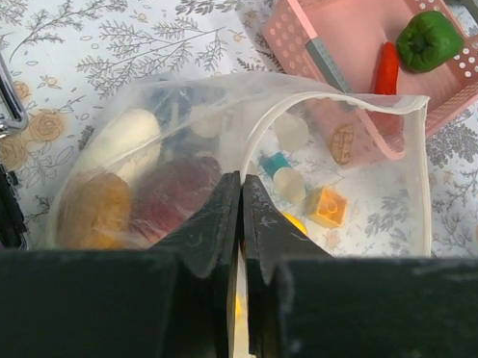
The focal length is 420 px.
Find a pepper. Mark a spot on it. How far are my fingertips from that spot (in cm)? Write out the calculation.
Where the fingertips would meet: pixel (240, 183), depth ≈ 14.9 cm
Pepper: pixel (430, 40), depth ≈ 52.1 cm
Ahead = object depth − fingertip depth = 52.1 − 14.9 = 37.2 cm
Right of the fingertips ≈ 23.4 cm
Down from the fingertips ≈ -13.3 cm
Distance = √(ahead² + right² + down²) = √(37.2² + 23.4² + (-13.3)²) = 45.9 cm
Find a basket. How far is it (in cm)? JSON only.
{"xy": [345, 9], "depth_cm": 55.8}
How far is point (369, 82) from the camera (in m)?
0.532
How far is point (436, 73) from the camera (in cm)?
58.9
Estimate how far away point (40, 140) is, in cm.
35.4
